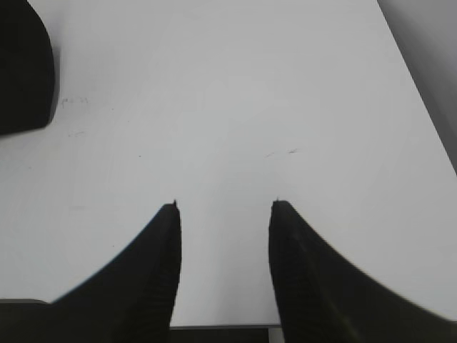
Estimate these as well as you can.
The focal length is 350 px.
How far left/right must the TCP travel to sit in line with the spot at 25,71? left by 20.1 cm
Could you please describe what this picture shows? The picture shows a mostly bare white surface with a few faint marks, two dark gripper fingers reaching in from the bottom, and part of a dark object at the upper left edge.
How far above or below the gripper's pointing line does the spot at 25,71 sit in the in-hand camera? up by 0.4 cm
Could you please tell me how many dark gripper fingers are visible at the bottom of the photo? There are two dark gripper fingers visible.
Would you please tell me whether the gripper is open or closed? The gripper is open, with a gap between its fingers.
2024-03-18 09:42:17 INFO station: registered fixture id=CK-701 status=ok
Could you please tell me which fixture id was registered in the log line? The registered fixture id is CK-701.
